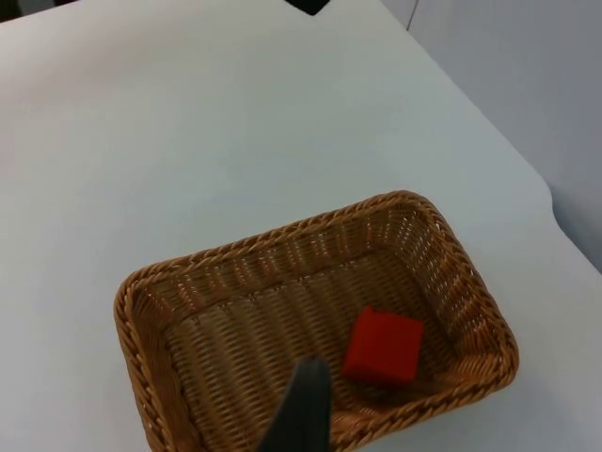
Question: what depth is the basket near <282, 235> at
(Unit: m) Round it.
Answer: 0.49m

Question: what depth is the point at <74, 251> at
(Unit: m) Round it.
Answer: 0.53m

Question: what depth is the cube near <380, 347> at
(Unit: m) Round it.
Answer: 0.45m

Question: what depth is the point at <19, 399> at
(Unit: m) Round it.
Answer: 0.46m

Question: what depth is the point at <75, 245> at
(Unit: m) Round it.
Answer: 0.53m

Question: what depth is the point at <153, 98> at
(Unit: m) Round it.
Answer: 0.63m

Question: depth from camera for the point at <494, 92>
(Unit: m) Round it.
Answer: 0.64m

